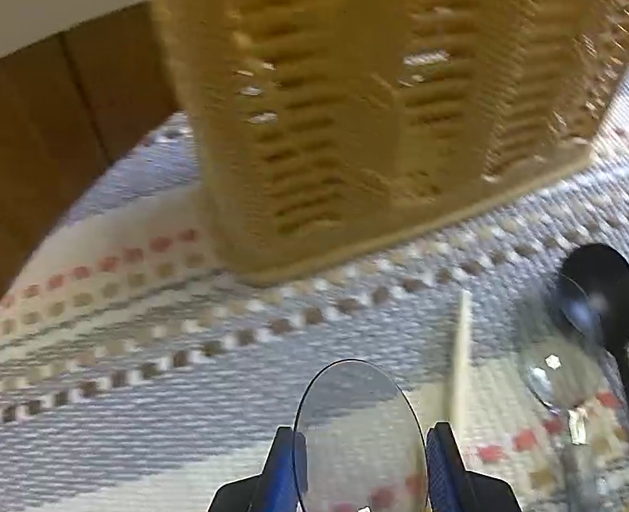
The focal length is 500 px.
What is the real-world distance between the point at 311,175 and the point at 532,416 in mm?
110

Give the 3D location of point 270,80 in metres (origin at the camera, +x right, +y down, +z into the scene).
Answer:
(-0.012, -0.045, 0.122)

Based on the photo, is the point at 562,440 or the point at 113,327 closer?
the point at 562,440

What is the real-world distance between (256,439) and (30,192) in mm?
250

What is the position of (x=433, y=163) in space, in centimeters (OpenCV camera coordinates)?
(4.1, -3.3, 17.0)

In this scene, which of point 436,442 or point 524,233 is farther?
point 524,233

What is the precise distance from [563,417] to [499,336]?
3.8cm

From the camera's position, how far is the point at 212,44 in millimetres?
108

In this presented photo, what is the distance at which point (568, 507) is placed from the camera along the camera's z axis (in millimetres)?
132

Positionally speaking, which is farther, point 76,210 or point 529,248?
point 76,210

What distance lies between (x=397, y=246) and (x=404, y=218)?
0.042ft

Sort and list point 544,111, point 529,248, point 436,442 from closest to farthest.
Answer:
1. point 436,442
2. point 544,111
3. point 529,248

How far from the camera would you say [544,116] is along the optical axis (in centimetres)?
17.3

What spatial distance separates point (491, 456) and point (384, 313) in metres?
0.064

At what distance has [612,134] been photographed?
0.769 feet

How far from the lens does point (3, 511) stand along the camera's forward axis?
14.2 cm

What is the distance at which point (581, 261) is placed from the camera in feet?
0.560

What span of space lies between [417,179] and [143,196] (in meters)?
0.127

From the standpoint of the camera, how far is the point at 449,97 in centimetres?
14.7

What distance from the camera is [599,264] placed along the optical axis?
17.0 cm

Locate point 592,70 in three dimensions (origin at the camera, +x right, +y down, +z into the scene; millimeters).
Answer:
(104, -76, 161)

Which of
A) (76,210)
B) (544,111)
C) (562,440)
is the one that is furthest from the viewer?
(76,210)

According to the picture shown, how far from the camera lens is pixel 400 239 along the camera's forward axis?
0.194m
